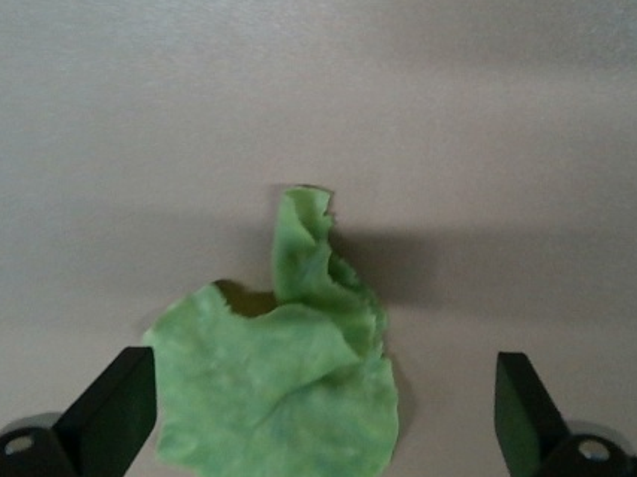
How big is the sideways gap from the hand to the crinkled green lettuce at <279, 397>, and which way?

Approximately 2.1 centimetres to the left.

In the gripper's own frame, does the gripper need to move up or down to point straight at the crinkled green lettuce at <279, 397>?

It's down.

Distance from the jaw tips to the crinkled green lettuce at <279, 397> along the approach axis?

About 5.1 centimetres, forward only.

